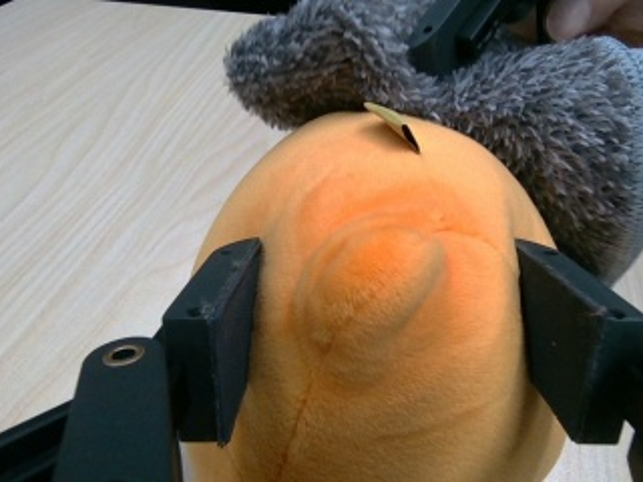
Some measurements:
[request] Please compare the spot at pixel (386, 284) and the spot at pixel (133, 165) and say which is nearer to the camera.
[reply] spot at pixel (386, 284)
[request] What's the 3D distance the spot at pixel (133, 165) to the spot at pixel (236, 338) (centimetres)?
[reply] 24
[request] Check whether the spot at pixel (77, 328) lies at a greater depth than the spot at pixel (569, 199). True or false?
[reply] True
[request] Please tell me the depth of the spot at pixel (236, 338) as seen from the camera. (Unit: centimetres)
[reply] 8
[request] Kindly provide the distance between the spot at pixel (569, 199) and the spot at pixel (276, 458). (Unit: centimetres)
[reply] 10
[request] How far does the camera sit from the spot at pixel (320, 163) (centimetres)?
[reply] 10
